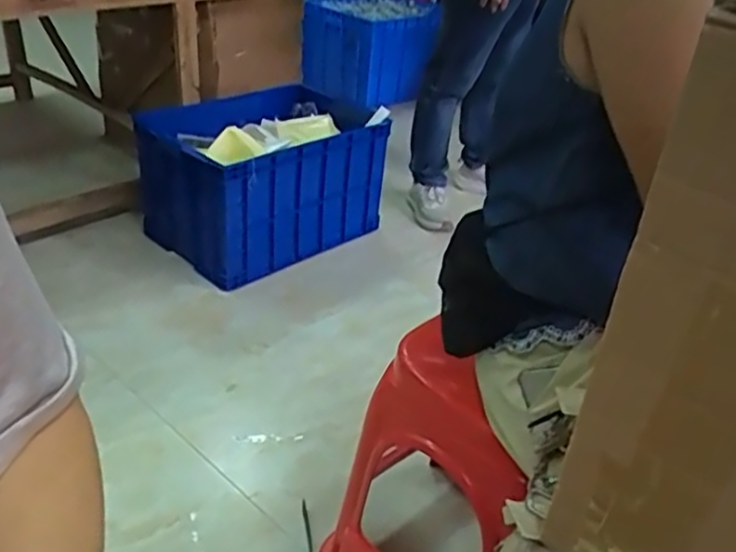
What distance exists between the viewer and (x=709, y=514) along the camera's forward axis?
333mm

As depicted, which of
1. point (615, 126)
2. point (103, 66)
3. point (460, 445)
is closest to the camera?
point (615, 126)

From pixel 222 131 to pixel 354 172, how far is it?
34.3 cm

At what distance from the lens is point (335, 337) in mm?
1655

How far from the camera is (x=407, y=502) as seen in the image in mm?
1264

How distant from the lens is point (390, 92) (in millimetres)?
2279

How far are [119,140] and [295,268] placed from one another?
2.707 feet

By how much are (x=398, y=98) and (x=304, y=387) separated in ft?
3.65

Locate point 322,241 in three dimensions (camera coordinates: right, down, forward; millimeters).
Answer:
(-122, -92, 1850)

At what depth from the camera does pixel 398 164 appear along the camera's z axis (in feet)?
6.76

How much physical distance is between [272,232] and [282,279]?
0.13 meters

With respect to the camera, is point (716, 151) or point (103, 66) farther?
point (103, 66)

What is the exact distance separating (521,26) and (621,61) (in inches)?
47.96

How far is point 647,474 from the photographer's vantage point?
0.35 meters

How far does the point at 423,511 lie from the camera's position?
1.30 m

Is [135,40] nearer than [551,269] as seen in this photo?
No

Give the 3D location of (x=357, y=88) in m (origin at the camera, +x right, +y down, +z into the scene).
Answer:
(-0.037, -0.641, 2.400)

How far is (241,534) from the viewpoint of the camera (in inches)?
47.48

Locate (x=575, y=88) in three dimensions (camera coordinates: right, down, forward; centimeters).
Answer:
(17.7, -15.9, 59.9)

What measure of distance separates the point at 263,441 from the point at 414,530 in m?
0.34

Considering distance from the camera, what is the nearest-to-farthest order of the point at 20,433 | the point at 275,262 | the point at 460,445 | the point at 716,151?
the point at 716,151, the point at 20,433, the point at 460,445, the point at 275,262

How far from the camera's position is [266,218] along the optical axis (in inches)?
66.24
